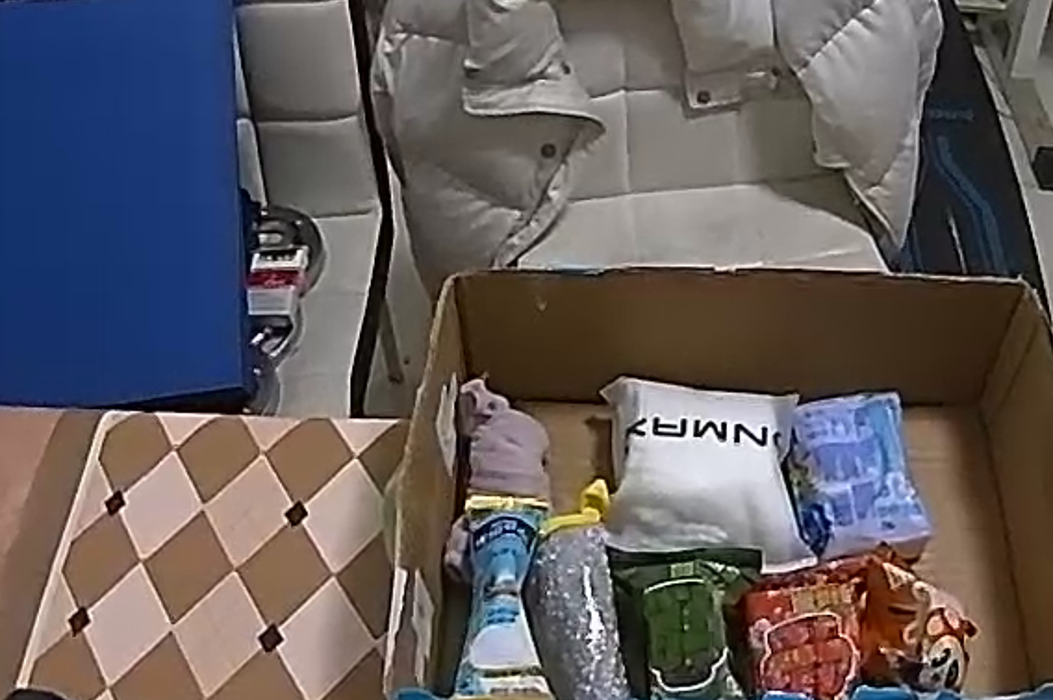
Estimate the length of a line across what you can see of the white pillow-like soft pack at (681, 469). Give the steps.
Real size ≈ 8.9 cm
Opposite edges: (613, 464), (785, 479)
Size in the image = √((785 - 613)² + (479 - 464)²) = 173 px
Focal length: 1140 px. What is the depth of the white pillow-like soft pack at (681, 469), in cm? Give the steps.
Depth = focal length × real size / size in the image = 1140 × 8.9 / 173 = 58.6 cm
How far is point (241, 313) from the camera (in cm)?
105.4
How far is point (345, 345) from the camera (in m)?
1.125
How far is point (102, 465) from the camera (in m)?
0.666
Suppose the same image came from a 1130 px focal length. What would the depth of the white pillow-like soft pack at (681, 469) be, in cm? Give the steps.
Depth = focal length × real size / size in the image = 1130 × 8.9 / 173 = 58.1 cm
